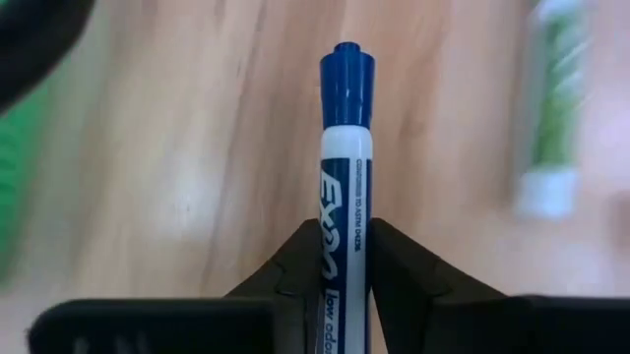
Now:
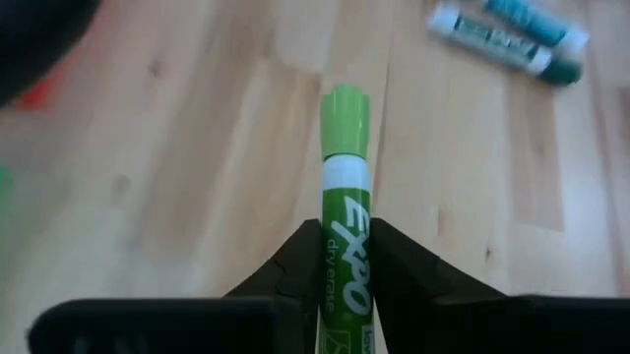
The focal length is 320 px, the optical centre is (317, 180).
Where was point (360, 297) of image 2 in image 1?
moved
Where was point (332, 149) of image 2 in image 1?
moved
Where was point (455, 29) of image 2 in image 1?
out of view
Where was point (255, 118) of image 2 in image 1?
out of view
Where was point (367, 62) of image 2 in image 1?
out of view
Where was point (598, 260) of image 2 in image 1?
out of view
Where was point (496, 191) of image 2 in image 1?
out of view
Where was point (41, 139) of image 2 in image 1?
out of view
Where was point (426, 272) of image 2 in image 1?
on the gripper
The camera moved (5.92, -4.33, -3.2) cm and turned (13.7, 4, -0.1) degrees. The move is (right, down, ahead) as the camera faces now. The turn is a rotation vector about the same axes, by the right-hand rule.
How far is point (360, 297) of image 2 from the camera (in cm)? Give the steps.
In image 1: it moved, so can't triangulate
Estimated depth ≈ 8.6 cm
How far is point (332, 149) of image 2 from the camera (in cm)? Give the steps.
In image 1: it moved, so can't triangulate
Estimated depth ≈ 10.2 cm
